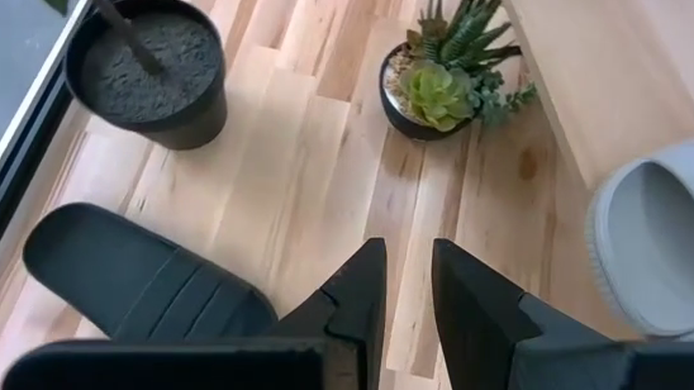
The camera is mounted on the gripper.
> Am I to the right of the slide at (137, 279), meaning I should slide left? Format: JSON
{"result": true}
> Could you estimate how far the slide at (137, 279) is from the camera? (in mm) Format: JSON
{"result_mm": 327}
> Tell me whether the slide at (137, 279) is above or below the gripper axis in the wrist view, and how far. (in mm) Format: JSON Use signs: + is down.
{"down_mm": 124}
